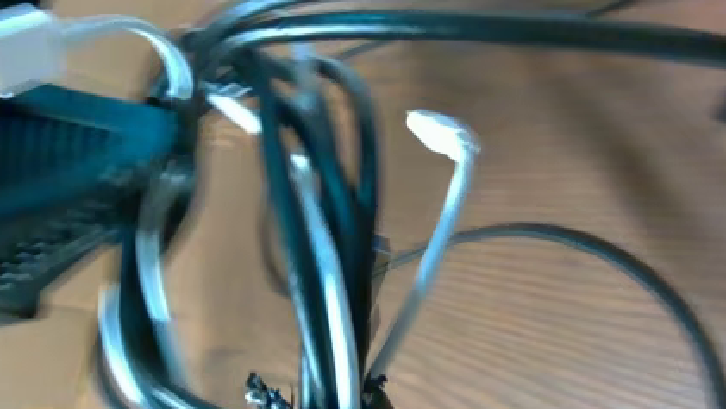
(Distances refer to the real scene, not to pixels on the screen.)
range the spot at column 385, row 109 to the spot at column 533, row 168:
5 inches
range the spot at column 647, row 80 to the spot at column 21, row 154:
9 inches
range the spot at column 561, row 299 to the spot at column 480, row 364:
2 inches
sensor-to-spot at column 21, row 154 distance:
6 inches
